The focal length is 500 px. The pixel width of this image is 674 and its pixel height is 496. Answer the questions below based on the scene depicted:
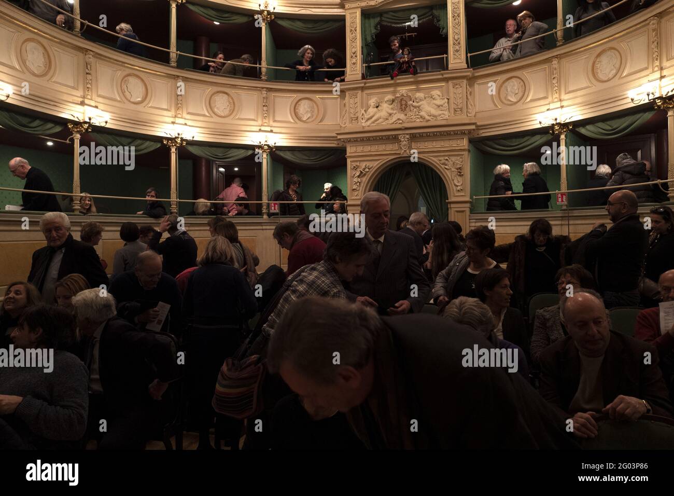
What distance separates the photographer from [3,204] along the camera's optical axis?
964cm

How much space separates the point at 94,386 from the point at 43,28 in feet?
26.4

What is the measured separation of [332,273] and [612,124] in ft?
28.0

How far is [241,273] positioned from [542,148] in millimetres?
9444

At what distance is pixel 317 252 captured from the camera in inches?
139

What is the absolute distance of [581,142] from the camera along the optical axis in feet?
34.3

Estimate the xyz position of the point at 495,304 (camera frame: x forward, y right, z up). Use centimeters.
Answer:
(277, 89, -32)

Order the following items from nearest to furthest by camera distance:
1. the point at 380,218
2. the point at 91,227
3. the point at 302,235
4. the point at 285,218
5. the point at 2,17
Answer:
the point at 380,218, the point at 302,235, the point at 91,227, the point at 2,17, the point at 285,218

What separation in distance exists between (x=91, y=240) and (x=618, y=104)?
28.1 ft

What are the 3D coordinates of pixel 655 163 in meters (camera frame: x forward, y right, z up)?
(10.59, 6.81, 1.81)

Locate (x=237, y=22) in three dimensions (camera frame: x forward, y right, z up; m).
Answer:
(11.62, -2.34, 5.28)

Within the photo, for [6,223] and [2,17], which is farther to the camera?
[2,17]

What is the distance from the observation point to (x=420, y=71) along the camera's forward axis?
39.7ft

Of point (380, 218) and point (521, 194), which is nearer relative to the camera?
point (380, 218)

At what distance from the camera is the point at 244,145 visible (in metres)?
11.4

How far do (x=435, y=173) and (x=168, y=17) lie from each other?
7240mm

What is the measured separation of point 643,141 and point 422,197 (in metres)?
4.84

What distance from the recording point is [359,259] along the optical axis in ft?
7.91

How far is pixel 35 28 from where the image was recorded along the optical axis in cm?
822

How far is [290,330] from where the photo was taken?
3.58 feet

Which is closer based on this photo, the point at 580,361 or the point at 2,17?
the point at 580,361

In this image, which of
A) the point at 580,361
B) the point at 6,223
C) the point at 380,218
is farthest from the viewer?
the point at 6,223

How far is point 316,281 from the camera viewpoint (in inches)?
93.4
